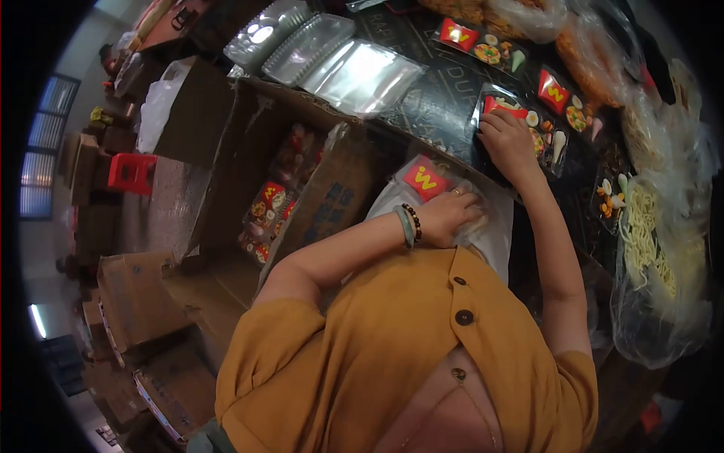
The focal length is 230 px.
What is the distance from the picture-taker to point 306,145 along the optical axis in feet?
2.382

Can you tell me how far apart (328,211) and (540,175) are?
394mm

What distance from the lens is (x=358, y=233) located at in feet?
1.055

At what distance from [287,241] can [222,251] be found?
1.614 feet

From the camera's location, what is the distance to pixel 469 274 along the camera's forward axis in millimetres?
326

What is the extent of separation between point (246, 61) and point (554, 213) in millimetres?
664

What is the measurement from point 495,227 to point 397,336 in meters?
0.338

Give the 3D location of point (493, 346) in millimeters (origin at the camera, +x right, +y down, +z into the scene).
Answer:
(115, 115, 180)

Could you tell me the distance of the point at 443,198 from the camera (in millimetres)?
379

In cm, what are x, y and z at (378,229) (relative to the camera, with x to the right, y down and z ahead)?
(0.7, 0.4, 32.6)

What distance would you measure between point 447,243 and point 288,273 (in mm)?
254

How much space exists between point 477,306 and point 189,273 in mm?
732

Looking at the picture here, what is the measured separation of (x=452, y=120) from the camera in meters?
0.359

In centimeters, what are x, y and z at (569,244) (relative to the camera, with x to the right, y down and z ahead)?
(29.9, 2.7, 26.0)

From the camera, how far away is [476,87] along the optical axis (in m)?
0.348

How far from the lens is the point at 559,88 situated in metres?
0.289

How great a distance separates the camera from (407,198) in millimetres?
444

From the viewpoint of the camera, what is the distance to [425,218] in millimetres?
348
